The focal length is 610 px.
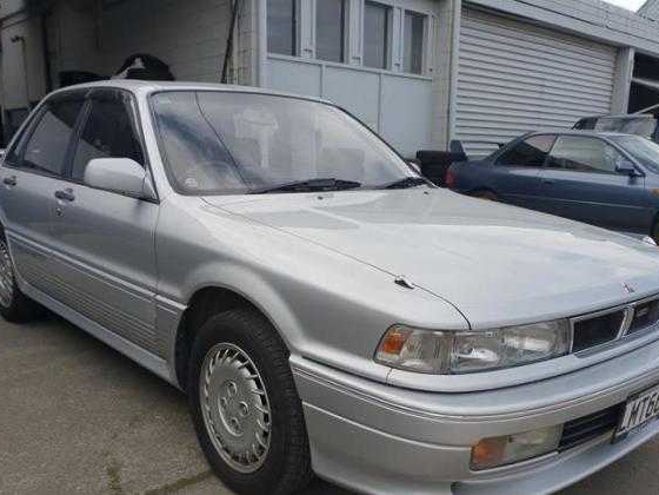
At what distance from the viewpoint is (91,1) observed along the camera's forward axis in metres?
11.0

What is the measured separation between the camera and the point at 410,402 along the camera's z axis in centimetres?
175

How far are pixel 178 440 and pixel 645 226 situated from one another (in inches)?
247

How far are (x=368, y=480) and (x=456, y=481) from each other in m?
0.26

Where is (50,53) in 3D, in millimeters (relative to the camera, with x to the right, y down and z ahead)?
(-6066, -4199, 13278)

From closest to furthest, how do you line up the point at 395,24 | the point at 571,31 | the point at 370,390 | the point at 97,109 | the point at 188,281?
the point at 370,390 < the point at 188,281 < the point at 97,109 < the point at 395,24 < the point at 571,31

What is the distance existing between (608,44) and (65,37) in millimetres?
12370

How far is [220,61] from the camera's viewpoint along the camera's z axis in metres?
8.13

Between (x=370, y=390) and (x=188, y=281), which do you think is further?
(x=188, y=281)

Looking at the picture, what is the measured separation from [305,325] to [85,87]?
96.6 inches

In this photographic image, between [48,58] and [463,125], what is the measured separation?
8.99m

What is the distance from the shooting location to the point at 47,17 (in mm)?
13168

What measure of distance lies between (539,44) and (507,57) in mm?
1262

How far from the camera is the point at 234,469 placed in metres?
2.35

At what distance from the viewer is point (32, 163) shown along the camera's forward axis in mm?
3973

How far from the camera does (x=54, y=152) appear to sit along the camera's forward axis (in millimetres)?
3734

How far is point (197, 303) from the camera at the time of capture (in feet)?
8.34

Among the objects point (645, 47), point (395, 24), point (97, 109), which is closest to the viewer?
point (97, 109)

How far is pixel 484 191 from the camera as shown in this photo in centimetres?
845

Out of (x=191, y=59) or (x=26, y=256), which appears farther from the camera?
(x=191, y=59)

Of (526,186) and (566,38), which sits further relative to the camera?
(566,38)

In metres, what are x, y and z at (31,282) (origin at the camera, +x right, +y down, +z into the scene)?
(-1.90, 0.22, 3.89)

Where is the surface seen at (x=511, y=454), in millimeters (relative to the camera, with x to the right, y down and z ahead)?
(548, 623, 1853)
